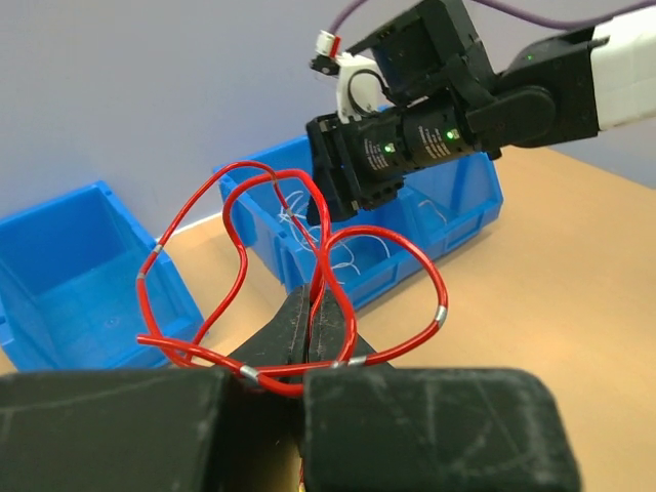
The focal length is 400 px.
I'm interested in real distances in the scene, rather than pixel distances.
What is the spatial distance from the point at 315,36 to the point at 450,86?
367 mm

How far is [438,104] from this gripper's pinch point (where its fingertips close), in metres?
0.22

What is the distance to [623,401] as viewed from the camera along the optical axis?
0.38 metres

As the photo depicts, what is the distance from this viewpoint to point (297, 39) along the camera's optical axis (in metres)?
0.56

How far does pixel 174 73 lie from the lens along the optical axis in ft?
1.60

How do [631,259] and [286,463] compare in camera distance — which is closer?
[286,463]

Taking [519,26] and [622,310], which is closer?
[622,310]

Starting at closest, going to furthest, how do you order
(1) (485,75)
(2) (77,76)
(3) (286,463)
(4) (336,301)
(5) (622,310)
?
(3) (286,463) → (4) (336,301) → (1) (485,75) → (2) (77,76) → (5) (622,310)

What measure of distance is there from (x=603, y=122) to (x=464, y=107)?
0.284ft

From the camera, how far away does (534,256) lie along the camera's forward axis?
0.53 metres

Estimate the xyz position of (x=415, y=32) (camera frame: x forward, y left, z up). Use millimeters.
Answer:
(282, -60, 155)

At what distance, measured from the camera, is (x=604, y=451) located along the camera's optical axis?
0.35m

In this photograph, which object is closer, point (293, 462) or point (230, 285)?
point (293, 462)

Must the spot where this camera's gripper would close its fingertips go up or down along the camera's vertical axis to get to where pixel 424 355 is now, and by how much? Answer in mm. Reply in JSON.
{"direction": "down", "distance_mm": 94}

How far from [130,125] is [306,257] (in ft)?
0.94

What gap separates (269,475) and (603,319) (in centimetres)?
50.6

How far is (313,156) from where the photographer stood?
0.39 metres

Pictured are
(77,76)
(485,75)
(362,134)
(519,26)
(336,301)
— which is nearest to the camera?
(336,301)

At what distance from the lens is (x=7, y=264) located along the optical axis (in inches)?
18.23

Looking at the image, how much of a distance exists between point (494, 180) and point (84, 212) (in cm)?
52.1

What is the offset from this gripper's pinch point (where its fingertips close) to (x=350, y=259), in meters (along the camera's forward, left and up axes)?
(0.382, -0.031, 0.006)

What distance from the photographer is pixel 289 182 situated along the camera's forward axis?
0.58 m

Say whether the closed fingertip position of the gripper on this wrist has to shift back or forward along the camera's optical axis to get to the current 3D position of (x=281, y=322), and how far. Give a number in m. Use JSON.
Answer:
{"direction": "back", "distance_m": 0.042}

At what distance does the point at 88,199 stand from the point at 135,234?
0.12m

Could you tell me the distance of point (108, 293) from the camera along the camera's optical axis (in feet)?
1.66

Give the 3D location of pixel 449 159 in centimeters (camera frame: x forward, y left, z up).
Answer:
(32.1, -9.5, 7.4)

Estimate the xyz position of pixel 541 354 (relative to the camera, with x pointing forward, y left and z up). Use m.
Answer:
(0.423, -0.224, -0.109)
